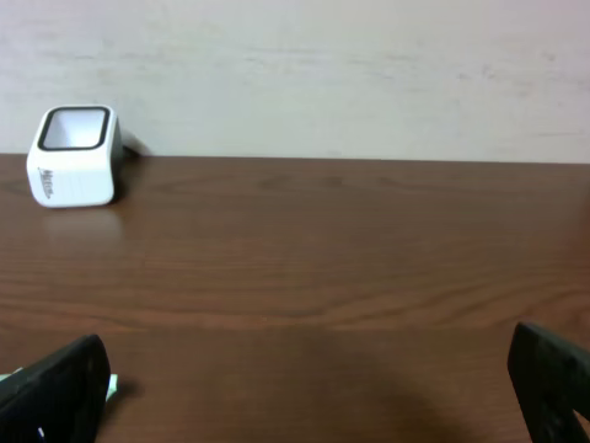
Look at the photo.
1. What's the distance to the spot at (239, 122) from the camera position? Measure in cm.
58.2 cm
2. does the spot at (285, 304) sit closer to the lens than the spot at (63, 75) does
yes
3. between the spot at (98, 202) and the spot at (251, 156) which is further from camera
the spot at (251, 156)
